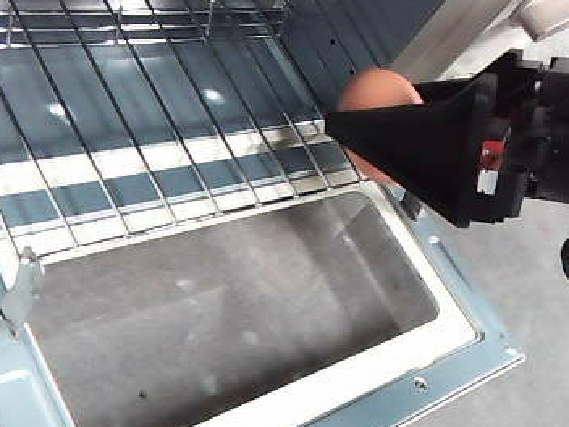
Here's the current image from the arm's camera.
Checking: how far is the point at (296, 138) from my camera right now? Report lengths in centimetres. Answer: 44.7 centimetres
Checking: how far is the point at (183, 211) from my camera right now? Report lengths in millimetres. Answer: 373 millimetres
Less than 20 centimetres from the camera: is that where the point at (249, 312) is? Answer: Nope
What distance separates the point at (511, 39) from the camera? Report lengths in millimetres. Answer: 434 millimetres
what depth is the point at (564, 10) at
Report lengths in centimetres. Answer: 40.7 centimetres
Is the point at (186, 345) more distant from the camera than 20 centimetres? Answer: Yep
